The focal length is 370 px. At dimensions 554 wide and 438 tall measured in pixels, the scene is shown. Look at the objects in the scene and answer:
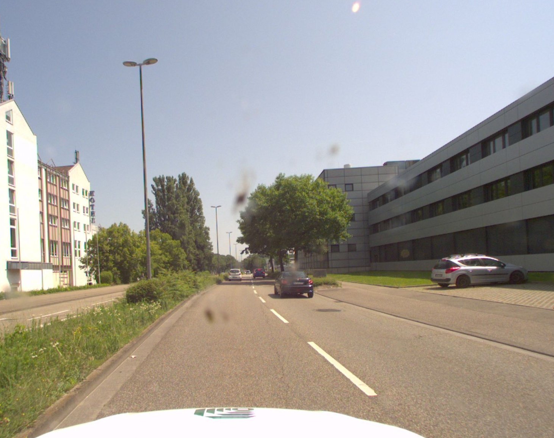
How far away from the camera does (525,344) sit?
7.23 m

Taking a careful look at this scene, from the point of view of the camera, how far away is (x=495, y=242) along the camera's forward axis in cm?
2982

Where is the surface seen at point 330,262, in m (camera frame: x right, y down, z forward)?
(7.40, 6.57, 55.66)

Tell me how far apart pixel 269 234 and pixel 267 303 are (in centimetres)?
3359

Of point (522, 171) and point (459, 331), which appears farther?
point (522, 171)

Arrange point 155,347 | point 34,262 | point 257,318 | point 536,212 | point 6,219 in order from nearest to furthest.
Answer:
point 155,347, point 257,318, point 536,212, point 6,219, point 34,262

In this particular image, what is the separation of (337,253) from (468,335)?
47.8m

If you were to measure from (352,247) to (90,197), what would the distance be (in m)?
44.0

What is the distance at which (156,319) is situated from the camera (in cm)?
976

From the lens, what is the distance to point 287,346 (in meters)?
7.03

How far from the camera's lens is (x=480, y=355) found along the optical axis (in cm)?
653

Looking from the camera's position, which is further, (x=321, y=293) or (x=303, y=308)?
(x=321, y=293)

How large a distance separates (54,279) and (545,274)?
168ft

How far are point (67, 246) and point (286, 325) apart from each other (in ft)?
166

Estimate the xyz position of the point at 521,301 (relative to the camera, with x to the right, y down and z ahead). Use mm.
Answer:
(7832, 2754, 13190)

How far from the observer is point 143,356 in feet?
19.9

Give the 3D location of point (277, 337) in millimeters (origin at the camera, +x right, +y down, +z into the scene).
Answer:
(-17, 2592, 7971)

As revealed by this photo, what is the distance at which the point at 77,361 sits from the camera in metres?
4.80

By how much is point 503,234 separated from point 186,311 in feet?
81.9

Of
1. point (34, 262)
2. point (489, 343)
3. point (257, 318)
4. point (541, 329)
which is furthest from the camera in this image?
point (34, 262)

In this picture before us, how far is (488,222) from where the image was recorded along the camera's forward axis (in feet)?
99.0

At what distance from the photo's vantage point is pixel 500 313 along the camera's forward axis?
10872mm

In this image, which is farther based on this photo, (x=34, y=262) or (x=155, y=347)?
(x=34, y=262)
